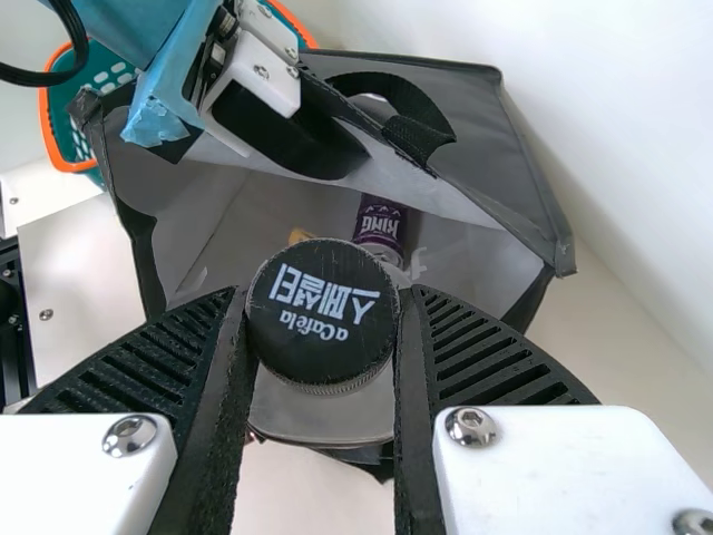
Measured from the camera, the closer of pixel <439, 320> and pixel <72, 251> is pixel <439, 320>.
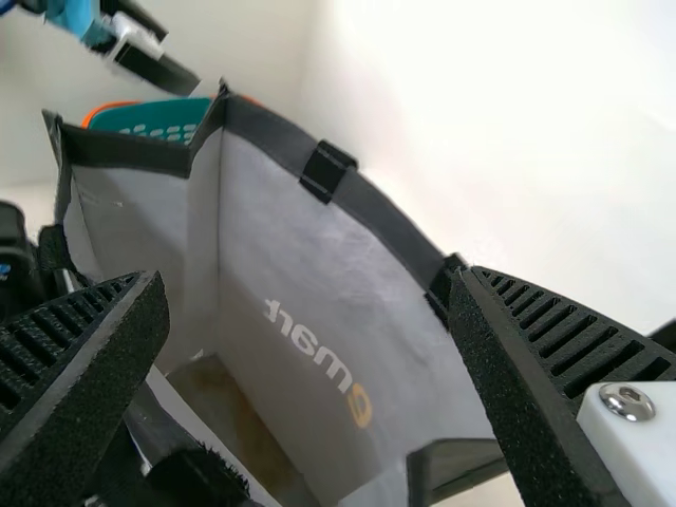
Measured from the camera, the closer of pixel <550, 490> and pixel <337, 41> is pixel <550, 490>.
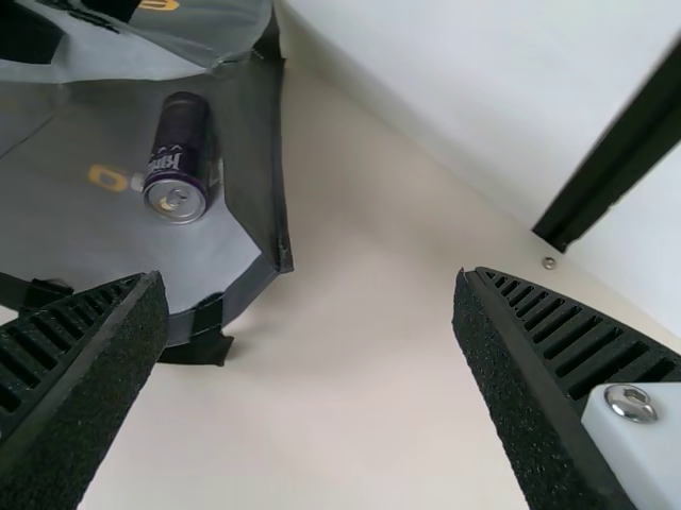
Measured from the camera, the closer of pixel <127, 164> and pixel <134, 247> is pixel <134, 247>.
